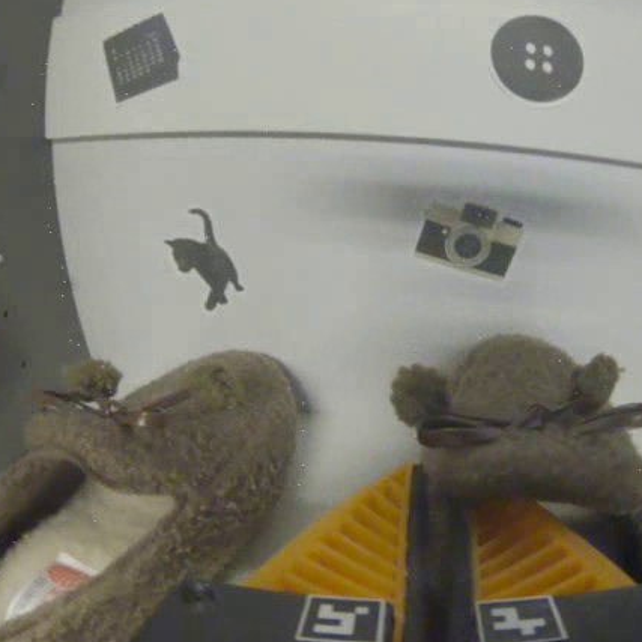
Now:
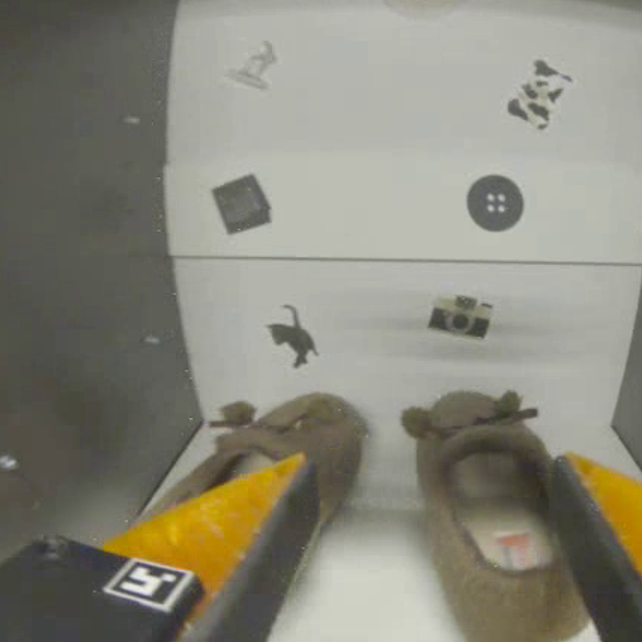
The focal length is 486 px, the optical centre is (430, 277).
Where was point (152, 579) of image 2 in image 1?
on the gripper
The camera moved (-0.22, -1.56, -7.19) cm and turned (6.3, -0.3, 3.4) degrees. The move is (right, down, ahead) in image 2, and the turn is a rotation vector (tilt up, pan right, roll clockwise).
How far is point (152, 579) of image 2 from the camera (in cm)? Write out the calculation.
Same point in image 1: it moves with the camera, so can't triangulate
Depth ≈ 5.9 cm
